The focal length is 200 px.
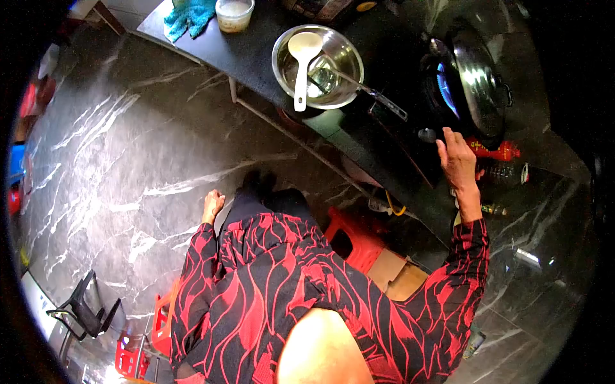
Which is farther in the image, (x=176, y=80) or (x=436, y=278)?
(x=176, y=80)

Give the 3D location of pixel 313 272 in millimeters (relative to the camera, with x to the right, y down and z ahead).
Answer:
(9, 110, 254)

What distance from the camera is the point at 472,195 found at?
28.8 centimetres

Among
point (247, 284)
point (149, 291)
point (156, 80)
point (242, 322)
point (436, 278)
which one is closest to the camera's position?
point (242, 322)

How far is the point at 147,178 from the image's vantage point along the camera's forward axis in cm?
97.5

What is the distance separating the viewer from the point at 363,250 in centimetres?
105.6

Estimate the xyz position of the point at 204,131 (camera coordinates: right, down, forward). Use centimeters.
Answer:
(-63.1, -37.7, 105.2)

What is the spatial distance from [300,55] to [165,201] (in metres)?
1.189

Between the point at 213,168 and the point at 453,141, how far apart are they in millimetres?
1201

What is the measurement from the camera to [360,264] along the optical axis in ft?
3.300

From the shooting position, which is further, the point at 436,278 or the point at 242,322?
the point at 436,278

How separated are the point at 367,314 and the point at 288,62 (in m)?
0.512

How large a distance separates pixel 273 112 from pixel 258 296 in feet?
3.359

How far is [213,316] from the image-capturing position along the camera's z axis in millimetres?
189

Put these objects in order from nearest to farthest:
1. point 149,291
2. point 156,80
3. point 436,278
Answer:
point 436,278
point 156,80
point 149,291

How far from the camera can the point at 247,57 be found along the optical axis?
37.1 centimetres

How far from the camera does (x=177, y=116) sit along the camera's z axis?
3.168 ft

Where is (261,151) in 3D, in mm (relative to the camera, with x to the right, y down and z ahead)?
(-279, -252, 1163)

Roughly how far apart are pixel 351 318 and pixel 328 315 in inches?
1.24

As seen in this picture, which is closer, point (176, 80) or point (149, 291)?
point (176, 80)

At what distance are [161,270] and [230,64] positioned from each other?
4.989 ft

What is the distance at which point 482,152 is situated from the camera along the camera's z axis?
2.047 feet

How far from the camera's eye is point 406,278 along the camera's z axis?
966mm
